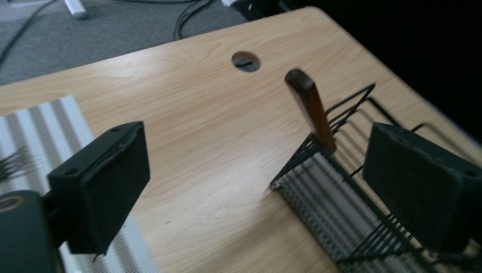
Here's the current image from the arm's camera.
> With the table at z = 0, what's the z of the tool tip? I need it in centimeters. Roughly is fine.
The tips are 18 centimetres up.
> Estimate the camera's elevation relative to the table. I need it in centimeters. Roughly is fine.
The camera is at 27 centimetres.
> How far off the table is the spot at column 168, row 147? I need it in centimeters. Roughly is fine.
Its height is 0 centimetres.
